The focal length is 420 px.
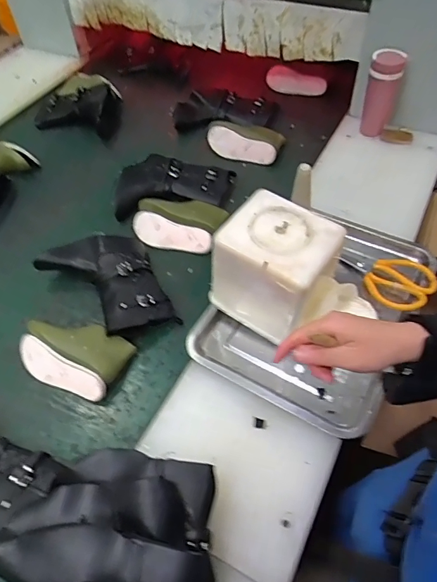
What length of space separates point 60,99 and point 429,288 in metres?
1.097

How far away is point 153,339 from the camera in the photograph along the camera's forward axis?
0.747 metres

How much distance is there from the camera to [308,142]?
1095 mm

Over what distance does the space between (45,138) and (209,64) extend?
505 millimetres

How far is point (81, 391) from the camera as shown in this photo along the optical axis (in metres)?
0.674

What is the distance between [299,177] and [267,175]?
1.363 feet

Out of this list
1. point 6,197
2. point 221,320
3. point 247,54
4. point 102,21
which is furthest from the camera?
point 102,21

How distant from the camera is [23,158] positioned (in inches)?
40.16

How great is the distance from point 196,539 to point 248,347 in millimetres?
288

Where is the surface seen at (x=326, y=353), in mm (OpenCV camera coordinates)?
(102, 59, 400)

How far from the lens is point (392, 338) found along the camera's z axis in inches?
15.57

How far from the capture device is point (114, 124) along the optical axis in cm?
114.4

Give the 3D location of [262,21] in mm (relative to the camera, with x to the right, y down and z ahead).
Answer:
(109, -671, 1056)

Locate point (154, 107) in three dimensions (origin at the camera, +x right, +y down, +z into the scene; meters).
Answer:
(-0.182, -0.521, 1.202)

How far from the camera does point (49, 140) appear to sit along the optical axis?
1106 mm

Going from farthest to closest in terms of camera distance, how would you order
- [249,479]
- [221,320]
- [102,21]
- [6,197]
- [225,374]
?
1. [102,21]
2. [6,197]
3. [221,320]
4. [225,374]
5. [249,479]

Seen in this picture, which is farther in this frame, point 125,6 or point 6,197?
point 125,6

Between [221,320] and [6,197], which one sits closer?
[221,320]

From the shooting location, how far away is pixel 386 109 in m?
0.979

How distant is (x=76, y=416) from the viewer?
0.668 metres

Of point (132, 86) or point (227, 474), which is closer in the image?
point (227, 474)

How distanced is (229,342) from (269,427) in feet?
0.484

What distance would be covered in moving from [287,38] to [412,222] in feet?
1.769
